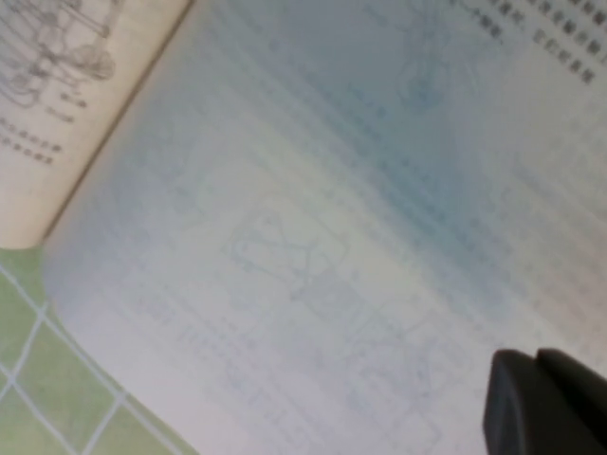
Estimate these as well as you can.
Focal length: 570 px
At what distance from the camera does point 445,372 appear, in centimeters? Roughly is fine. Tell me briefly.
Point 445,372 sits 17 cm from the camera.
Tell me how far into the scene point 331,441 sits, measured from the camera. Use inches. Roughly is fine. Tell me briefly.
From where the picture was taken, point 331,441 is about 7 in away.
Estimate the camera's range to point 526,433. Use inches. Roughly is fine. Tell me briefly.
The camera is separated from point 526,433 by 3 in.
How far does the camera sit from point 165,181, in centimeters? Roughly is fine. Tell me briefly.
The camera sees point 165,181 at a depth of 19 cm.
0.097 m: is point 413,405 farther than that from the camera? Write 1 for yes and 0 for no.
1
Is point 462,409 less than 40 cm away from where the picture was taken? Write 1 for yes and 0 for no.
1
